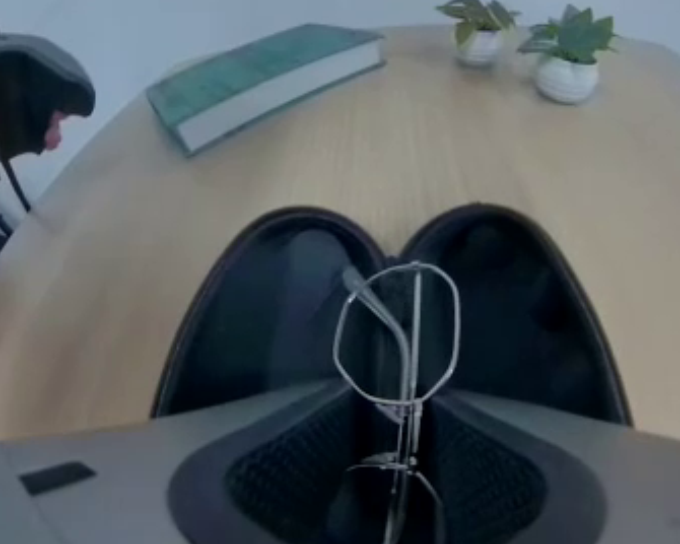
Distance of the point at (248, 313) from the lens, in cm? 12.6 cm
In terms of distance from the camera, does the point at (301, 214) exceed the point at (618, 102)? No
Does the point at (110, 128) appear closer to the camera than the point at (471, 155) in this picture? No
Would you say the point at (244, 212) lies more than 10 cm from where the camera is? Yes
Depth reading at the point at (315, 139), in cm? 24.0 cm
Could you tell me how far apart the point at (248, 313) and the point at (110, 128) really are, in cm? 43.5 cm
